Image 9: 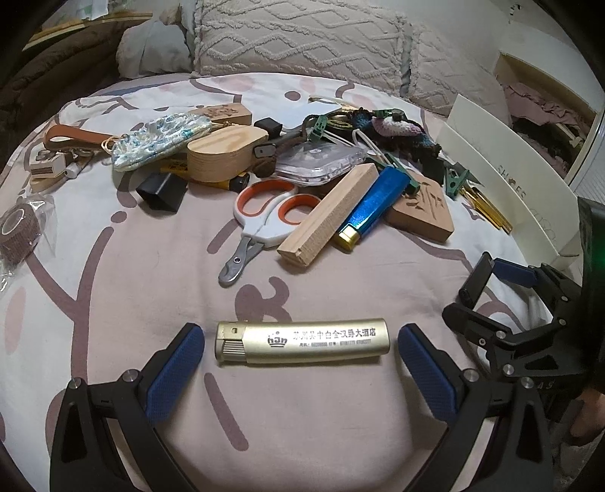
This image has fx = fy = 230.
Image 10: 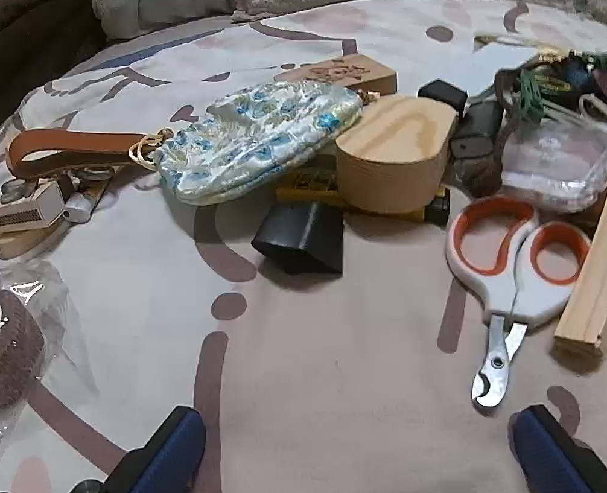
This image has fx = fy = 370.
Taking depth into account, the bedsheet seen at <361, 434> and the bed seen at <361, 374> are 0.019 m apart.
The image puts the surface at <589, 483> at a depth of 0.049 m.
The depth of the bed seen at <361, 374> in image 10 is 0.106 m.
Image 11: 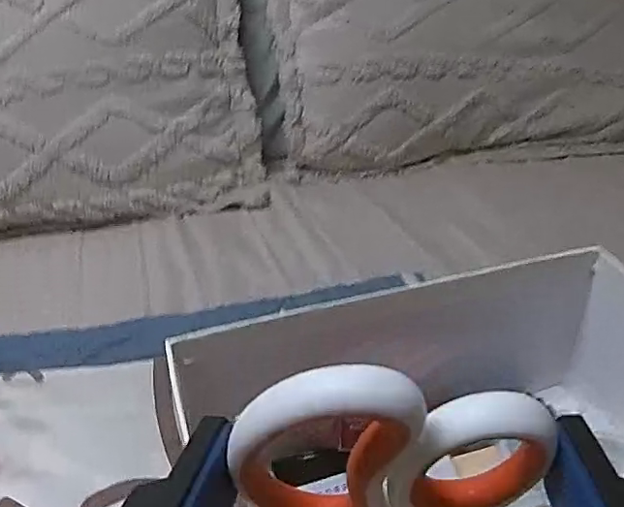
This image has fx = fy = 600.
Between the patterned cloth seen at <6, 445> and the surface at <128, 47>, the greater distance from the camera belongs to the surface at <128, 47>.
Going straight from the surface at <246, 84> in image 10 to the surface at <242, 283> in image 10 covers 0.198 m.
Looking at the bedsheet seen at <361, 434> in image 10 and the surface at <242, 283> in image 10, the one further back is the surface at <242, 283> in image 10.
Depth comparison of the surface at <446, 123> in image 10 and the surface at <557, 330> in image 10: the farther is the surface at <446, 123> in image 10.
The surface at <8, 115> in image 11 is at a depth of 0.566 m.
